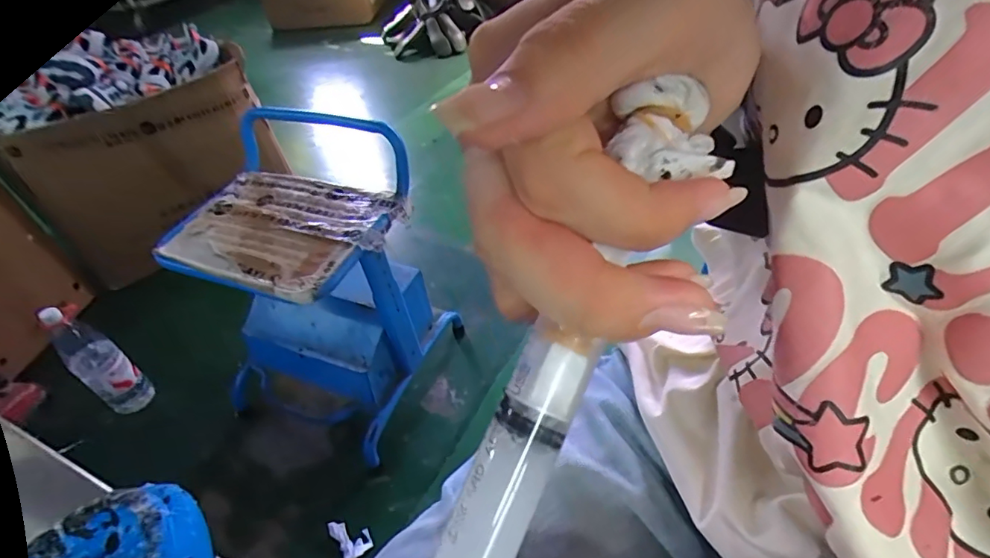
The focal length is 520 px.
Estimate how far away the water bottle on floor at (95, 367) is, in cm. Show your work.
Opposite edges: (39, 310), (146, 406)
True span ≈ 31.8 cm
Span in pixels = √((146 - 39)² + (406 - 310)²) = 144 px
Distance from the camera = focal length · true span / span in pixels = 520 · 31.8 / 144 = 114.8 cm
